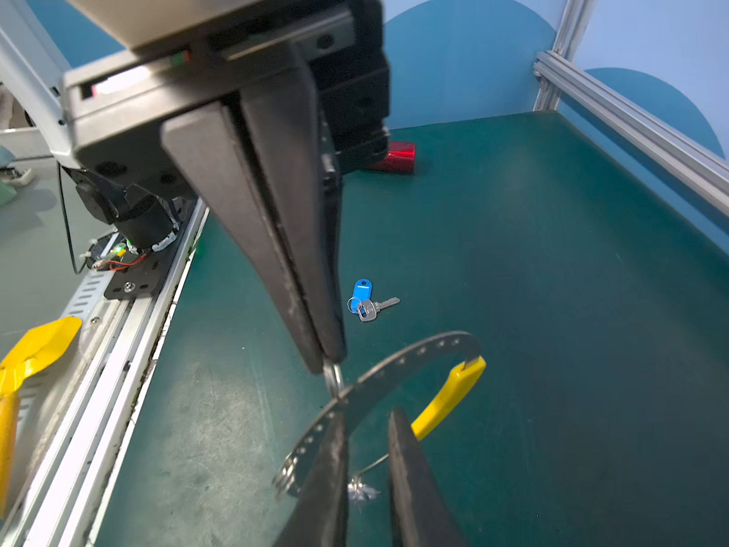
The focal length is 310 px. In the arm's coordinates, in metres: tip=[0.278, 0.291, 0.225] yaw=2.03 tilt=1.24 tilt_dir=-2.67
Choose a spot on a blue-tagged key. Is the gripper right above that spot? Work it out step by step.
Blue-tagged key: pixel (361, 295)
Spot straight below the gripper: (370, 521)
Error right in the image ≈ -0.007 m
Error up in the image ≈ 0.211 m
Image right, in the arm's axes = (cos(yaw), sin(yaw)) = (cos(2.03), sin(2.03)) = (-0.443, 0.896)
Image up, in the arm's axes = (-sin(yaw), cos(yaw)) = (-0.896, -0.443)
Move = error right × image right + error up × image up = -0.007 × (-0.443, 0.896) + 0.211 × (-0.896, -0.443) = (-0.186, -0.100) m
Target = tip + move = (0.278, 0.291) + (-0.186, -0.100) = (0.092, 0.191) m
Distance to move = √((-0.186)² + (-0.100)²) = 0.211 m
Lined up (within 0.02 m)? 0.211 ≥ 0.02, so no
